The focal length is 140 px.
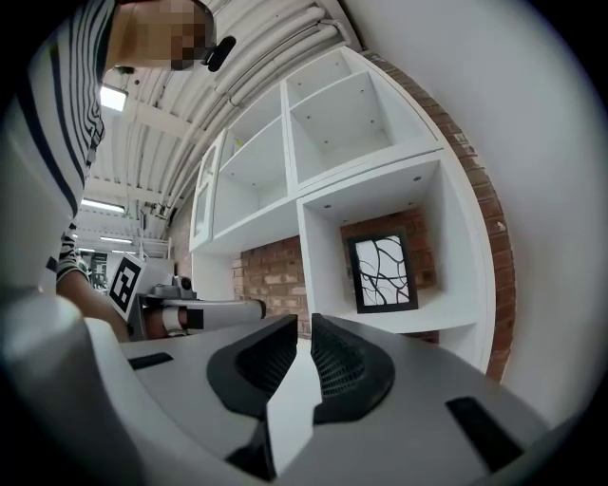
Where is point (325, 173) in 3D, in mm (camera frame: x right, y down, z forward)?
(39, -133, 256)

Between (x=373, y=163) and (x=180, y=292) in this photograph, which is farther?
(x=373, y=163)

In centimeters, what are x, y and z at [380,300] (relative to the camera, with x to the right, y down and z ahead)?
(13.9, 10.6, 23.7)

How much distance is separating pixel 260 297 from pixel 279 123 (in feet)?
2.65

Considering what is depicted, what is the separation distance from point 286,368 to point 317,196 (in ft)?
0.84

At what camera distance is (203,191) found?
0.61 meters

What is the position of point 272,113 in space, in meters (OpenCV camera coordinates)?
(-0.148, -0.588, 0.512)

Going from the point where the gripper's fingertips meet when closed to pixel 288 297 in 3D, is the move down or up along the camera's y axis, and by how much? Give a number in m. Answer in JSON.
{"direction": "down", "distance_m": 0.209}

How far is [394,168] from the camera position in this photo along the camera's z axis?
0.19m

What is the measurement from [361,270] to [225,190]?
625 millimetres

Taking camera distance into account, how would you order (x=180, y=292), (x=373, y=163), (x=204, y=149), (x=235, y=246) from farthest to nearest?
1. (x=204, y=149)
2. (x=235, y=246)
3. (x=373, y=163)
4. (x=180, y=292)

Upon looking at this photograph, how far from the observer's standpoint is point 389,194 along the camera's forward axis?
262mm

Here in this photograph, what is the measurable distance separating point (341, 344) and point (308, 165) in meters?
0.38

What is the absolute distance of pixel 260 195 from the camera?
28.32 inches

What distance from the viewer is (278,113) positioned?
510 millimetres

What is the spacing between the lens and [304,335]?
0.60 m

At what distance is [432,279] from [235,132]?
3.467ft

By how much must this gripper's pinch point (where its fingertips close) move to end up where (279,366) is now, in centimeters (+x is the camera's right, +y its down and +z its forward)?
(-1.0, 3.1, -2.8)

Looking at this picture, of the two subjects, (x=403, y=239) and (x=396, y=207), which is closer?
(x=403, y=239)

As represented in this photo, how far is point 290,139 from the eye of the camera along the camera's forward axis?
321mm

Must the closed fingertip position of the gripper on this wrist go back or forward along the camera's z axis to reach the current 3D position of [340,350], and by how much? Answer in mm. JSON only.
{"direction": "back", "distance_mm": 35}

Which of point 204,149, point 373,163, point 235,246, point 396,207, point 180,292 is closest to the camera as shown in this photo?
point 180,292

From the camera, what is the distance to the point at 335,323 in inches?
3.68

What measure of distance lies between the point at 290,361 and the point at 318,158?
0.51 metres

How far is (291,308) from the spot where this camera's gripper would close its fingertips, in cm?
60.4

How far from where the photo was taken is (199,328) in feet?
0.36
